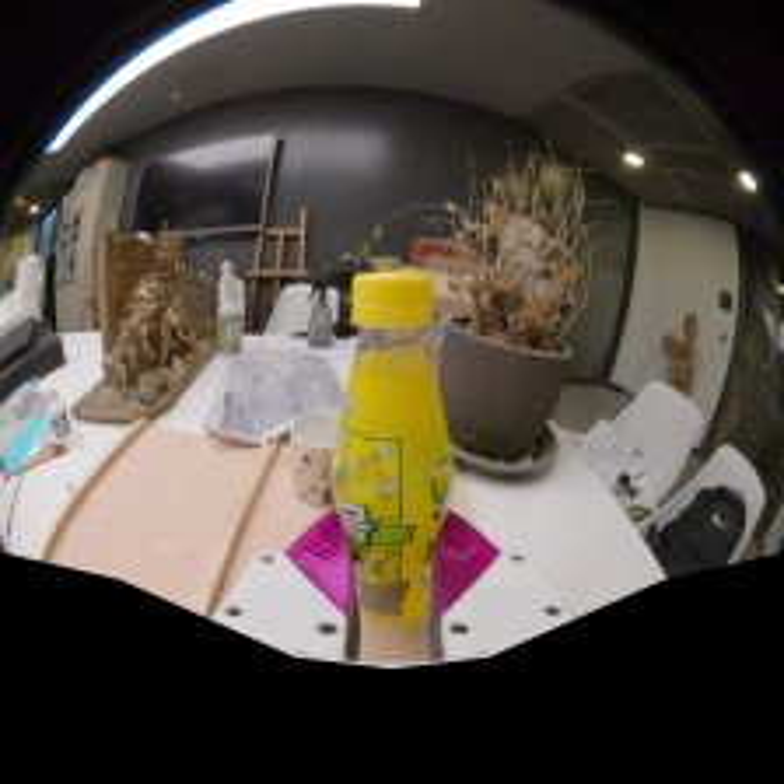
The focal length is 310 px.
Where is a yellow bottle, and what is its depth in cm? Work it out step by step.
Location: (393, 463)
Edge pixels: (337, 448), (449, 448)
Apparent span = 449 - 337 = 112 px
Real span ≈ 4.2 cm
Distance = focal length · real span / apparent span = 310 · 4.2 / 112 = 11.6 cm
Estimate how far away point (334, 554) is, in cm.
10.3
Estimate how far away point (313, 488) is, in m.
0.346
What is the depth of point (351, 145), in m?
1.852
